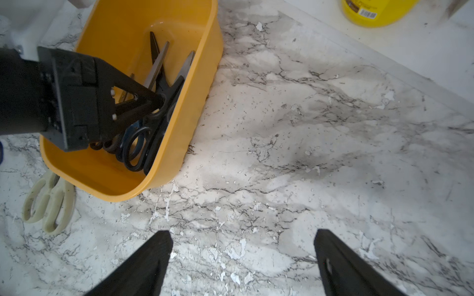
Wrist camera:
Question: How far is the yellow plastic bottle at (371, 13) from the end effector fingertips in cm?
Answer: Close to 23.0 cm.

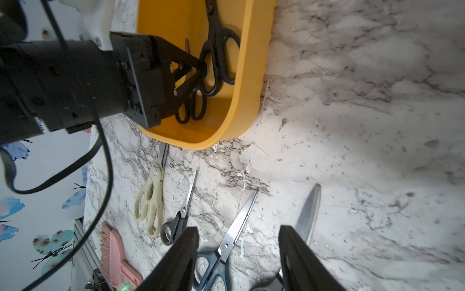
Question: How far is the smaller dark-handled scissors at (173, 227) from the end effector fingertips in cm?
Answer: Close to 19.8 cm.

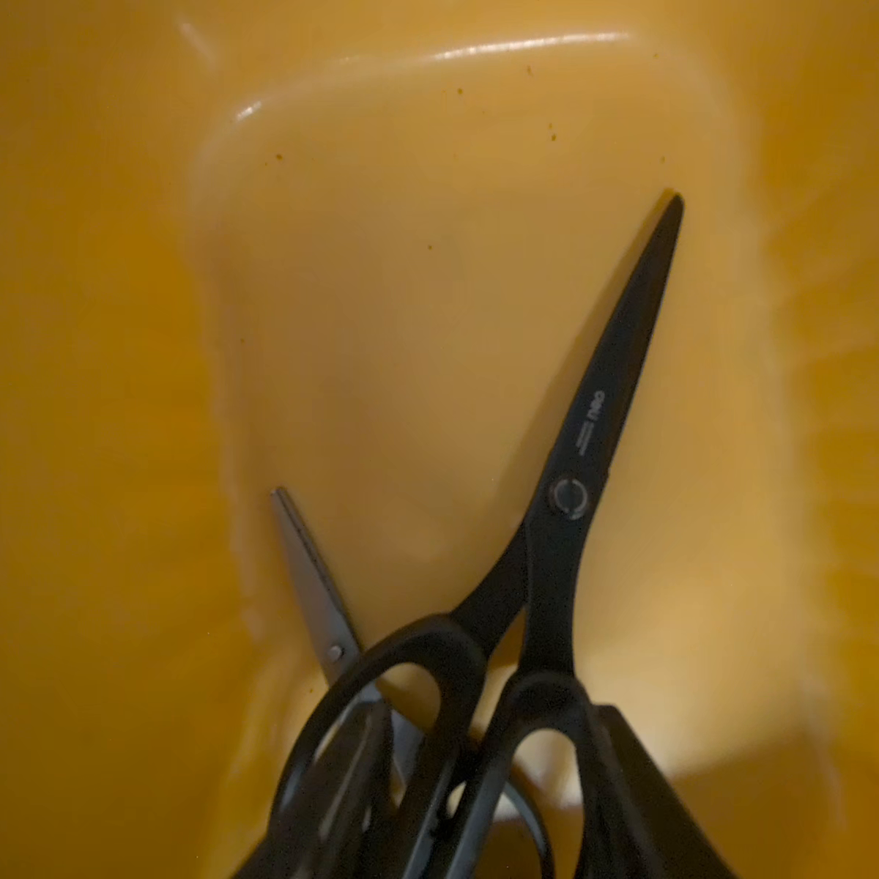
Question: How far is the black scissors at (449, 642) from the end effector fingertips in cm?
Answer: Close to 1.7 cm.

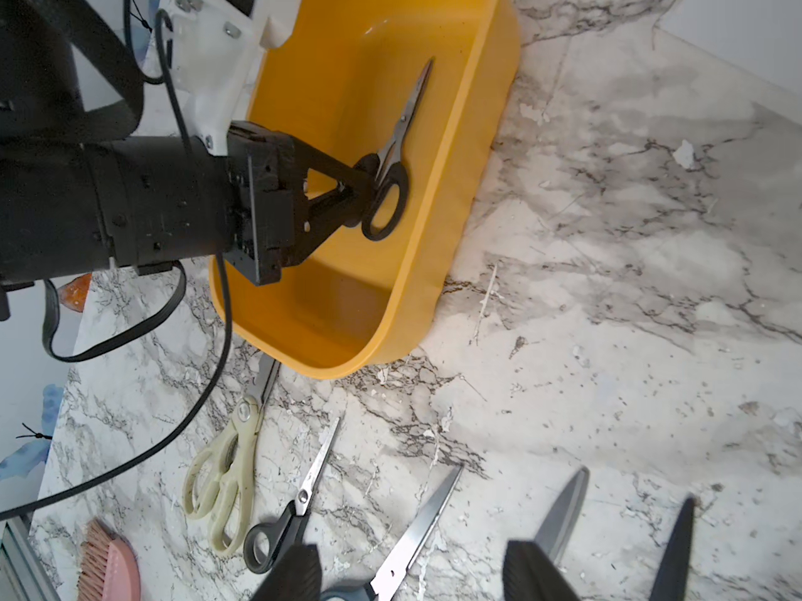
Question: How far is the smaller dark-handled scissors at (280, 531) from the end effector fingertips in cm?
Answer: Close to 24.9 cm.

